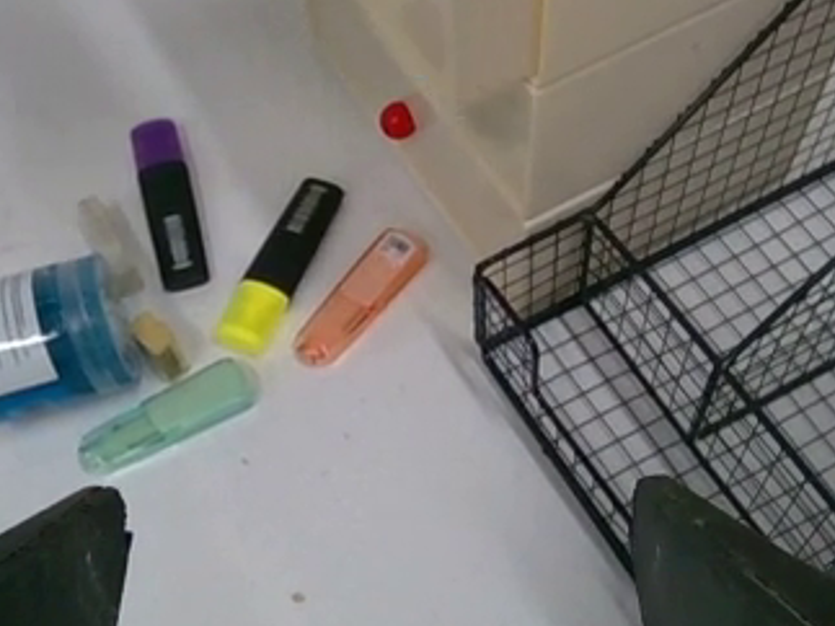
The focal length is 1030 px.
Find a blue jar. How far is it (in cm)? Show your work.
Location: (37, 340)
Edges: (22, 275), (57, 405)
Apparent size = √((57 − 22)² + (405 − 275)²) = 135 px
True size ≈ 6.0 cm
Depth = focal length × true size / apparent size = 1030 × 6.0 / 135 = 45.8 cm
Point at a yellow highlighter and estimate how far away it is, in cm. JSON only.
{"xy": [267, 288], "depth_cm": 50.2}
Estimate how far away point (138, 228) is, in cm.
54.2
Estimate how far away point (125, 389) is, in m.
0.495
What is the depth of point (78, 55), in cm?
60.3
